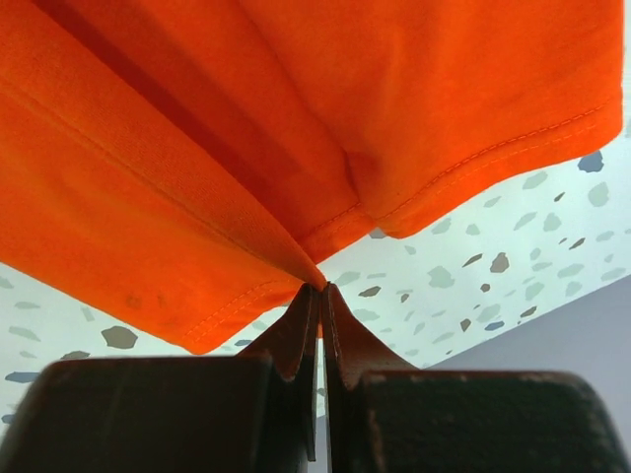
Depth reading at the spot at pixel (423, 147)?
=> about 14.6 cm
How far off is the spot at pixel (201, 149) from whoever took this picture?
=> about 12.9 cm
distance camera the spot at pixel (387, 213)
=> about 15.6 cm
Give me the direct distance from the spot at pixel (94, 171) to the spot at pixel (201, 149).
=> about 3.8 cm
How far from the spot at pixel (411, 429) is the spot at pixel (387, 213)?
=> about 13.0 cm
What distance separates the spot at pixel (411, 429) from the camera?
=> about 3.0 cm
Distance between the spot at pixel (423, 147) and the spot at pixel (79, 269) please
=> about 14.7 cm
what depth is the spot at pixel (12, 367) at
=> about 19.4 cm
